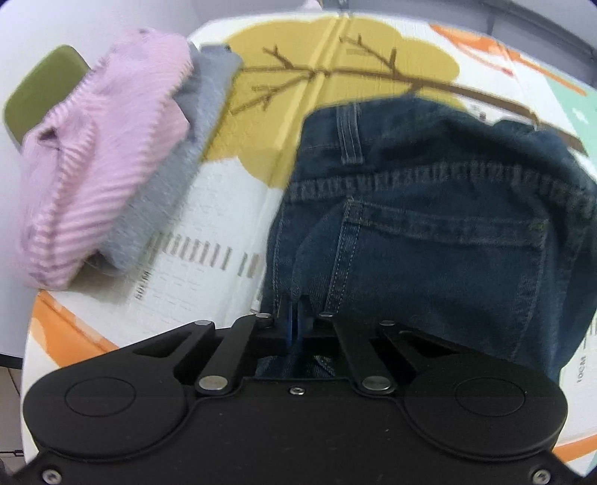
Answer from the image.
- The spot at pixel [298, 69] is how far from the camera? No need to be exact. Reply in plain English.
- The spot at pixel [298, 69] sits about 27 centimeters away.
- How far off is the spot at pixel [247, 63] from whoever took this picture? No need to be exact. Reply in plain English.
- About 29 centimeters.
- Looking at this photo, what's the depth of the spot at pixel [128, 188]? No need to be exact. Reply in plain English.
- Estimated at 16 centimeters.
- So how far away from us is the folded grey cloth located at [179, 179] in this picture? No need to be exact. Reply in plain English.
- The camera is 21 centimeters from the folded grey cloth located at [179, 179].
- Depth of the spot at pixel [375, 37] from the viewer? No need to be exact. Reply in plain English.
- The camera is 28 centimeters from the spot at pixel [375, 37].
- From the folded grey cloth located at [179, 179], how far is the spot at pixel [365, 221]? No need to be exact. Reply in plain English.
- I'd say 16 centimeters.
